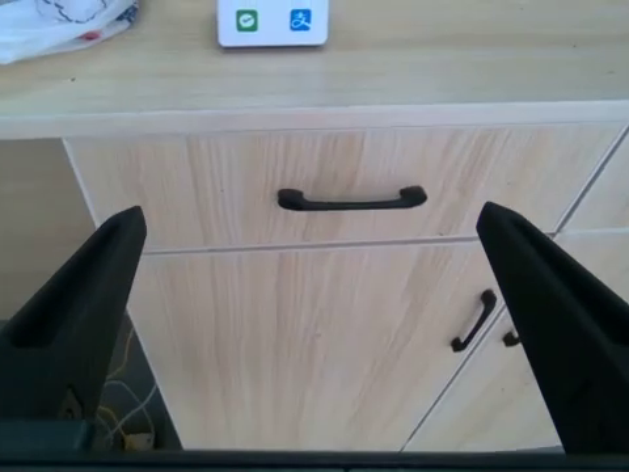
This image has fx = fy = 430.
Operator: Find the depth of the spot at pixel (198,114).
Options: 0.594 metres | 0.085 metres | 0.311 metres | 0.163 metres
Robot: 0.311 metres
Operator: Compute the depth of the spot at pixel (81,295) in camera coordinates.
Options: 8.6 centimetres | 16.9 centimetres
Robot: 8.6 centimetres
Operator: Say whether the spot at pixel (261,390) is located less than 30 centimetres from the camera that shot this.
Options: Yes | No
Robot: No
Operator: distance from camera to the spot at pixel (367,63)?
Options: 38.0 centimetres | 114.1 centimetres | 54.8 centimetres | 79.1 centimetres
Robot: 38.0 centimetres
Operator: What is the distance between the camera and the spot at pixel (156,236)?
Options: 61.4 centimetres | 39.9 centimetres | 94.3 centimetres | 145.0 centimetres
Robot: 39.9 centimetres
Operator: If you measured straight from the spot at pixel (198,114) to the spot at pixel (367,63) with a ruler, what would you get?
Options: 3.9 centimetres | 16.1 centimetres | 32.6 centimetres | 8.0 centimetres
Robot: 16.1 centimetres
